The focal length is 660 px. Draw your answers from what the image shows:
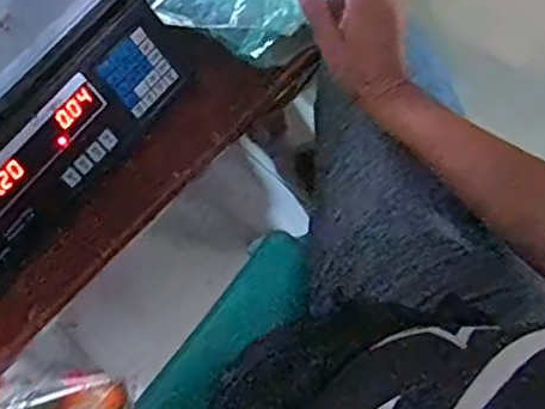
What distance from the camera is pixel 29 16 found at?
52.6cm

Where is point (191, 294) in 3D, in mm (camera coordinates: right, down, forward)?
(-114, 122, 921)

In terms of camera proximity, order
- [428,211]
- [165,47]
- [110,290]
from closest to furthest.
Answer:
1. [428,211]
2. [165,47]
3. [110,290]

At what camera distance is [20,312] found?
0.585 meters

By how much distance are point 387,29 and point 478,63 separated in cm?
13.1

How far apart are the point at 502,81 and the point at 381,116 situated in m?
0.139

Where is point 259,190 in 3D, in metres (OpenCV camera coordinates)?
(-0.023, -0.024, 1.044)

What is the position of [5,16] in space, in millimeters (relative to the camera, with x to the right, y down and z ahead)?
(-224, -158, 526)

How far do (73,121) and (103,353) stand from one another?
0.393 meters

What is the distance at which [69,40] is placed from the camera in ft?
1.782

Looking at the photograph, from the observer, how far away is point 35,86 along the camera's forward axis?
0.538 meters

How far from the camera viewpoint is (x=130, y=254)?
2.943ft

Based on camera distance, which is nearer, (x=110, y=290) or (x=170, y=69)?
(x=170, y=69)

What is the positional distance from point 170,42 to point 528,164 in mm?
323

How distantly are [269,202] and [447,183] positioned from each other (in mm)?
524

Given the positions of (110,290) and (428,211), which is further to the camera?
(110,290)

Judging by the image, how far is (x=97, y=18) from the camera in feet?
1.809

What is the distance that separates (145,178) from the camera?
632 mm

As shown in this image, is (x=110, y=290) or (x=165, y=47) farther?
(x=110, y=290)

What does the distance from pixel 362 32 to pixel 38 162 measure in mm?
295

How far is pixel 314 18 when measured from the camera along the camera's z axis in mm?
530

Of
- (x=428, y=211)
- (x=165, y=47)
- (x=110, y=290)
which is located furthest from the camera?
(x=110, y=290)

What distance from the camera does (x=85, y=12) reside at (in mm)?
543
